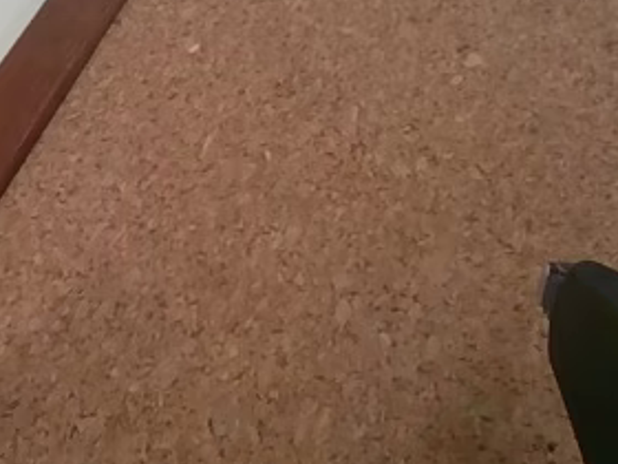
Q: what depth is point x=274, y=456 at
(Unit: mm) Digits only.
A: 130
Q: the depth at point x=323, y=62 (mm)? Digits only.
A: 183
Q: Is the camera more than 370 mm away from point x=526, y=217?
A: no
Q: ok so point x=391, y=224 and point x=583, y=361, which one is further away from the camera in this shot
A: point x=391, y=224
Q: Depth reading at point x=296, y=91 (mm)? Digits only.
A: 178
Q: Estimate how far from the lens point x=504, y=219 is. (Unit: mm) Digits only.
A: 157
Q: Work out how far point x=504, y=219 is from point x=583, y=361. (Unit: mm) Digits only.
A: 61
